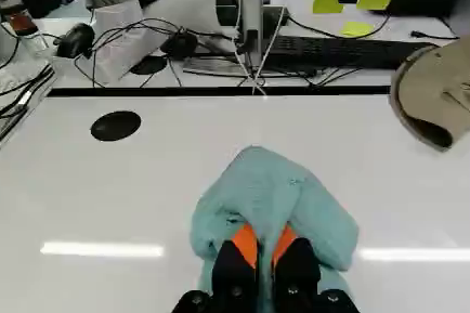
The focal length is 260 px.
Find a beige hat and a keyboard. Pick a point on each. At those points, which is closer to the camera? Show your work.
Beige hat: pixel (445, 91), depth ≈ 50.7 cm
Keyboard: pixel (366, 53), depth ≈ 59.1 cm
Depths: 50.7 < 59.1
Closer to the camera: beige hat
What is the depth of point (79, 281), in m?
0.301
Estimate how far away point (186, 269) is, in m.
0.314
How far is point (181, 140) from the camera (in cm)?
46.2
